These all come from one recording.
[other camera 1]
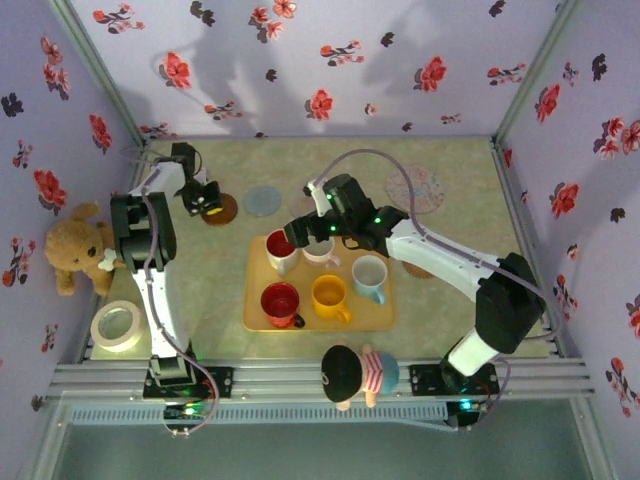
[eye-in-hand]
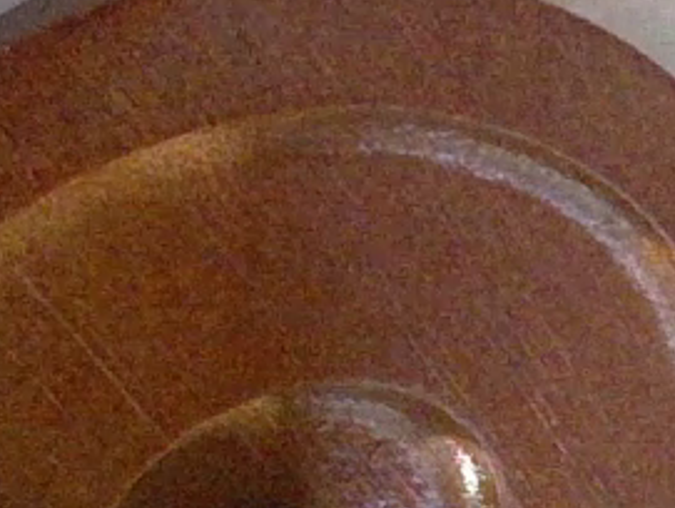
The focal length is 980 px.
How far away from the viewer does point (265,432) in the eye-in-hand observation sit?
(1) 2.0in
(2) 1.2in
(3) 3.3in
3
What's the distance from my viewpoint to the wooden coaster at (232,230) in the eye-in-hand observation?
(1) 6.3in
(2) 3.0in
2
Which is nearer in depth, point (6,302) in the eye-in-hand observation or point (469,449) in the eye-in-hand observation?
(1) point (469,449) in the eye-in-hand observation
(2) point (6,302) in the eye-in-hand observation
2
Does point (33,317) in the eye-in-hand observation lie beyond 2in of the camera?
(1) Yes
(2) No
1
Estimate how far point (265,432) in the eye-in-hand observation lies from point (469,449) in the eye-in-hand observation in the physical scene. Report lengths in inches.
0.8in
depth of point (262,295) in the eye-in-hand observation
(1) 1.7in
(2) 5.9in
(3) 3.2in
3
